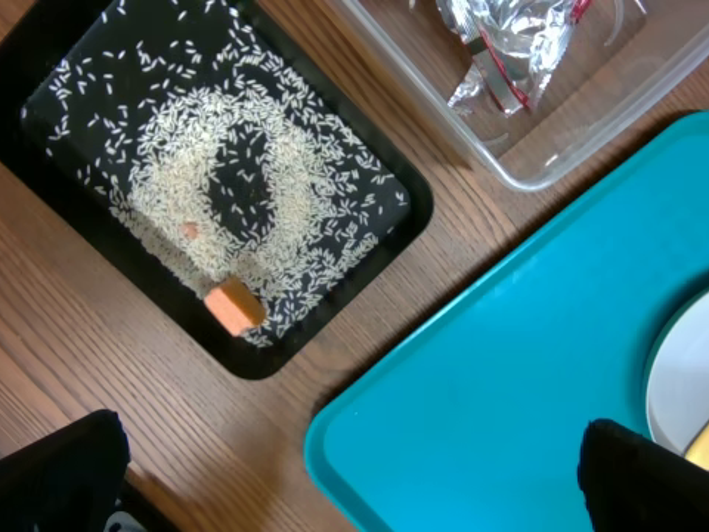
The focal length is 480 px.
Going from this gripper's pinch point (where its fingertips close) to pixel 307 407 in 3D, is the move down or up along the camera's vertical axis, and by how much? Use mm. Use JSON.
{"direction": "down", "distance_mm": 77}

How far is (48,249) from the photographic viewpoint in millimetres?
353

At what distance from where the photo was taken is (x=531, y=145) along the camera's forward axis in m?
0.348

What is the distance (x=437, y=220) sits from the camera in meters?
0.355

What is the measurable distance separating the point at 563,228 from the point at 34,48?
38.2cm

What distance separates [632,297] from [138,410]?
393 mm

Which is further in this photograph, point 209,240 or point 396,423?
point 396,423

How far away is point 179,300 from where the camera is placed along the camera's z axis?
0.352m

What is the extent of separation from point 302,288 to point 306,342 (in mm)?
41

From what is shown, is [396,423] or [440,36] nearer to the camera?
[440,36]

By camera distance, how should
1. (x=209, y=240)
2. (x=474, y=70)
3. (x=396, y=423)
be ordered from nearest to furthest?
(x=474, y=70) → (x=209, y=240) → (x=396, y=423)

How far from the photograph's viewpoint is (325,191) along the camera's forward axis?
347 mm

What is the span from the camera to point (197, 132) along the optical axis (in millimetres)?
339

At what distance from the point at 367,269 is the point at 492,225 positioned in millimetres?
99

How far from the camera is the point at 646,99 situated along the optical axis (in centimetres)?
24.1

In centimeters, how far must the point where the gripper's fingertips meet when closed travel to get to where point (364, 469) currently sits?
31.9

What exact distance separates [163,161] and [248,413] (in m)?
0.201

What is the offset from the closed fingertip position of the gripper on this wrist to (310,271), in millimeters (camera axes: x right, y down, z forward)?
(-32, -30, 263)

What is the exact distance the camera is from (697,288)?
0.363m

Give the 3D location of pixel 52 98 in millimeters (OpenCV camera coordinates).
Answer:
(-212, -118, 335)

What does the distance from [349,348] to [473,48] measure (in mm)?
226

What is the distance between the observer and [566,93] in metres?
0.341

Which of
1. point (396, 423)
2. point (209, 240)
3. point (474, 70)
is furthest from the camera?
point (396, 423)

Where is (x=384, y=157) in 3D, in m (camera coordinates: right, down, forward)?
(0.022, -0.077, 0.342)

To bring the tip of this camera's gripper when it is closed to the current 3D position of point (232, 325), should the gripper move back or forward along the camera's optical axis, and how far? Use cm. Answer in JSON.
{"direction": "forward", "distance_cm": 23.0}

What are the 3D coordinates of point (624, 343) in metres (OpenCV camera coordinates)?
(0.210, 0.060, 0.370)

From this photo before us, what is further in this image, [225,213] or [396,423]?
[396,423]
